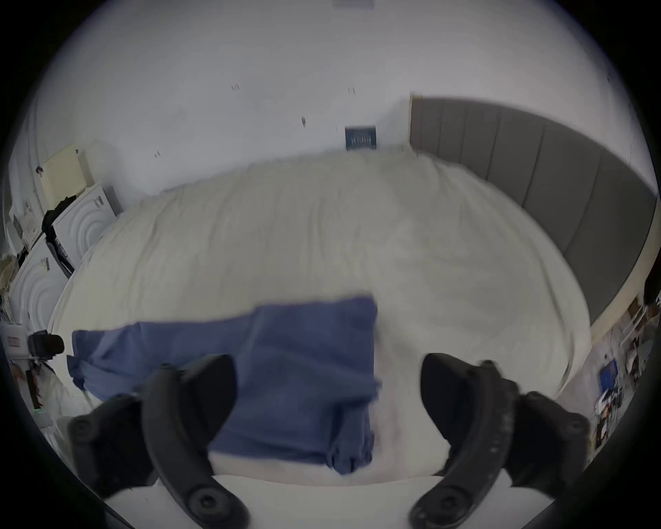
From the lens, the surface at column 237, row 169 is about 0.89 m away.
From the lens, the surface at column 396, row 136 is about 0.95 m away.
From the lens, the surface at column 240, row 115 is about 0.78 m away.
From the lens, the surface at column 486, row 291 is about 0.24 m away.
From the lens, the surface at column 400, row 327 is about 0.23 m away.
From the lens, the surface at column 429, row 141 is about 0.68 m away.
